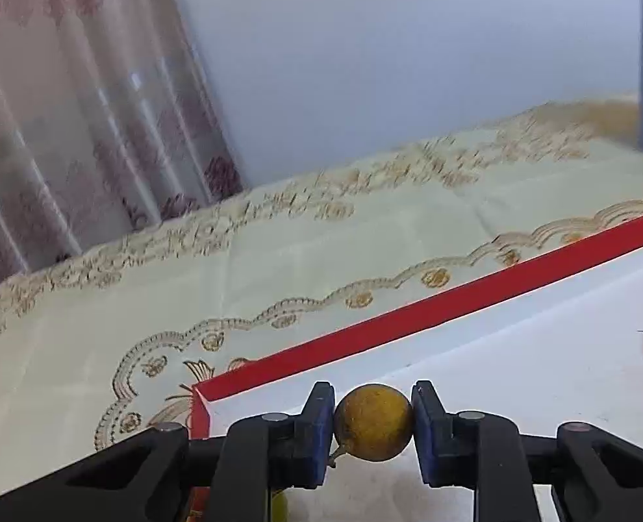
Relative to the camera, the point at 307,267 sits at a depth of 378 millimetres.
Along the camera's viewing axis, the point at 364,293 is 328 millimetres out.
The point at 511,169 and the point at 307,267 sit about 216 millimetres from each other.
